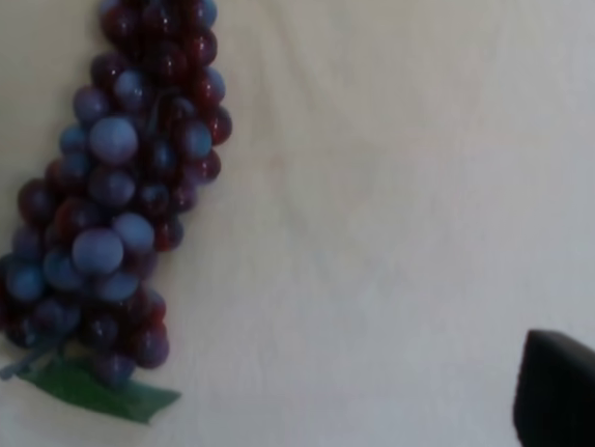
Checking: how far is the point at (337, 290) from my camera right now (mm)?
It's roughly 314 mm from the lens.
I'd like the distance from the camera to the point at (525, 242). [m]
Depth: 0.32 m.
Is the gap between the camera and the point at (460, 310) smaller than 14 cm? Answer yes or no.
no
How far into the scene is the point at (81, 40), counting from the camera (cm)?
32 cm.
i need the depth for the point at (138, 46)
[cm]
It's about 30 cm away.
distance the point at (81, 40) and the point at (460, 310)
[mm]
My estimate is 229 mm.
